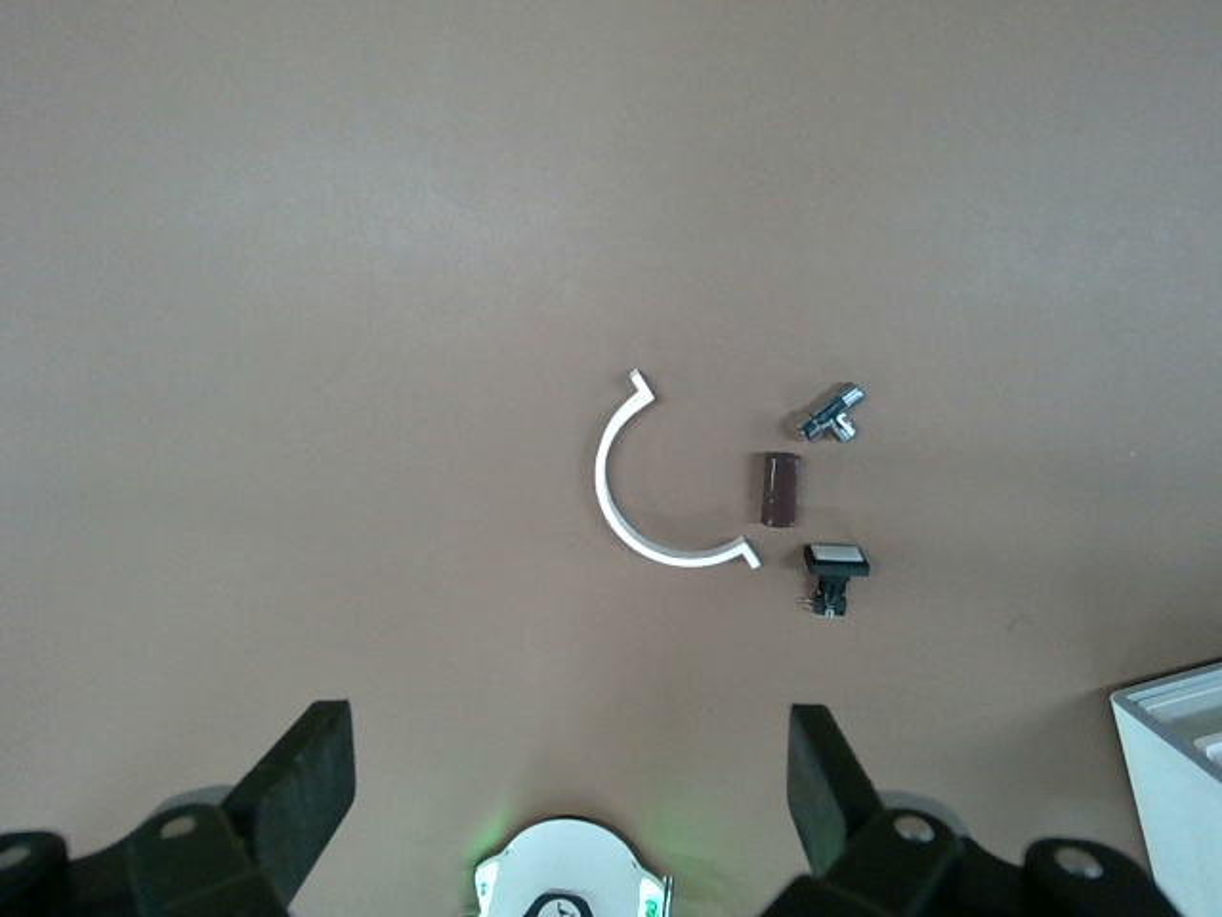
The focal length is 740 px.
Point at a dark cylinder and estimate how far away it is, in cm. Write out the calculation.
Pixel: (778, 511)
Endpoints: (777, 526), (782, 454)
Size in pixels = √((782 - 777)² + (526 - 454)²) = 72 px
Physical size ≈ 6.2 cm
Depth = focal length × physical size / size in pixels = 740 × 6.2 / 72 = 63.7 cm
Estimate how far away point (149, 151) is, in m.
0.613
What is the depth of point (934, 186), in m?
0.592
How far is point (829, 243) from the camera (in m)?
0.605
